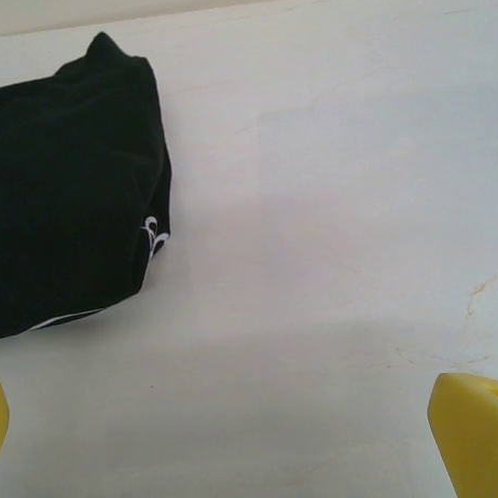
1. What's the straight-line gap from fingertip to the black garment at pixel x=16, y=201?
12 cm
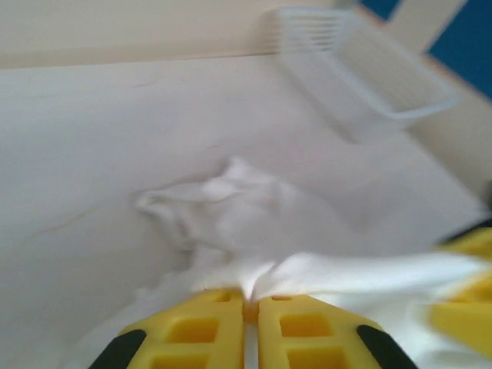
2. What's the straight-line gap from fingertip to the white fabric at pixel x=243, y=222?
30 cm
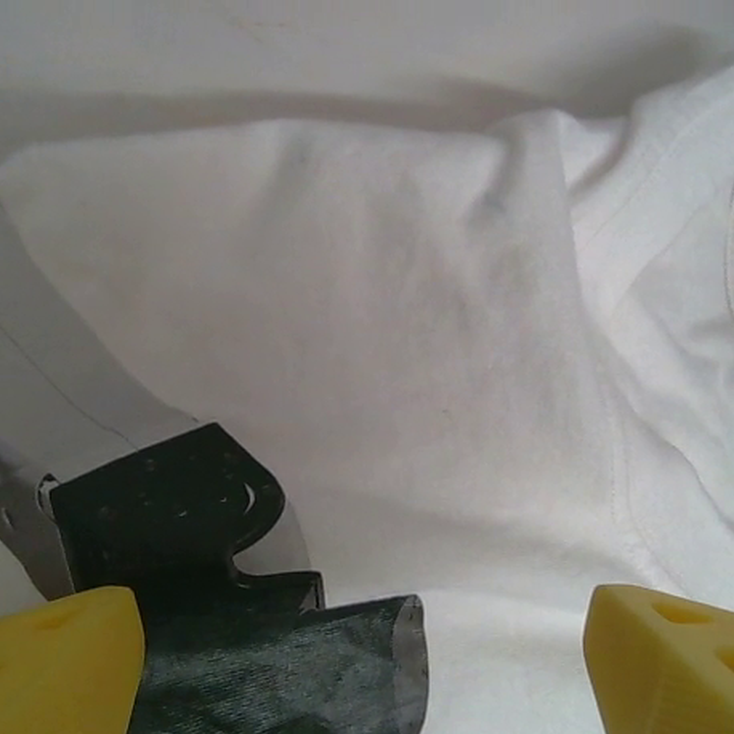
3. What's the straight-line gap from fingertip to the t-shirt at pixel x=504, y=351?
11 cm
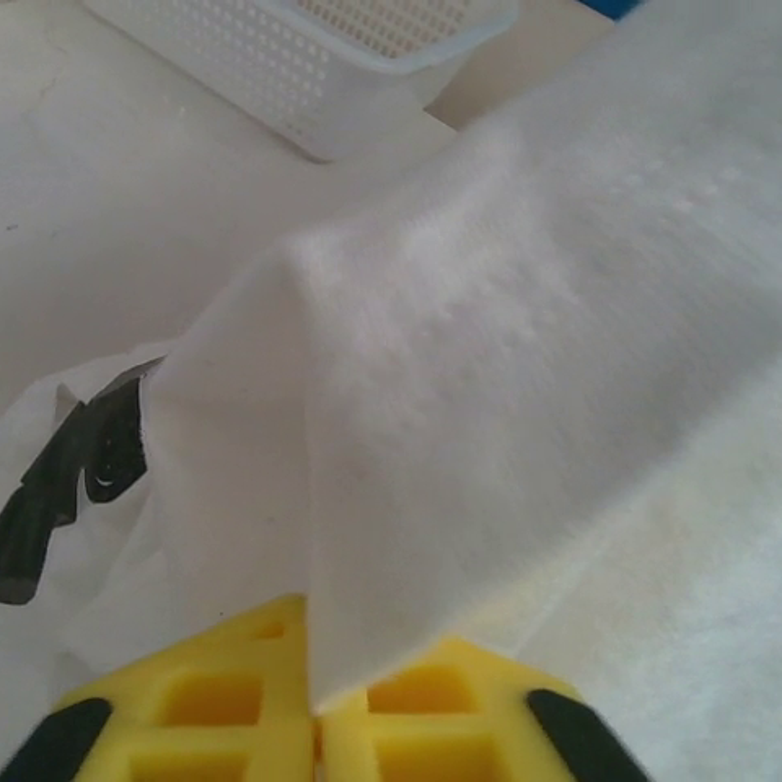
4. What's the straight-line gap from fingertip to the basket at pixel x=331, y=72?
41 cm
